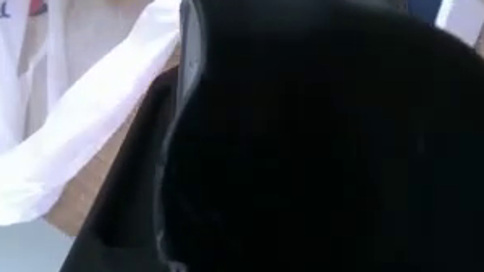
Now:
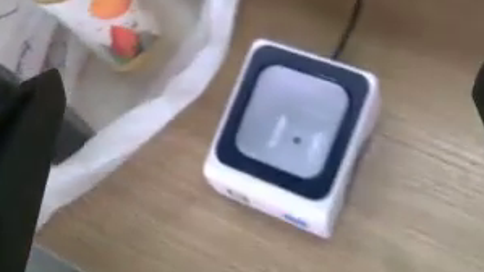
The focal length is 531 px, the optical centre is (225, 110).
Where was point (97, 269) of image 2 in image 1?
hidden
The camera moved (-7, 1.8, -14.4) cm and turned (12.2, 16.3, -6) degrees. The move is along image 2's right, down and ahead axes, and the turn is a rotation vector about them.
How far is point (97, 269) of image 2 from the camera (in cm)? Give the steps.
In image 1: hidden, so can't triangulate
Depth ≈ 41.5 cm
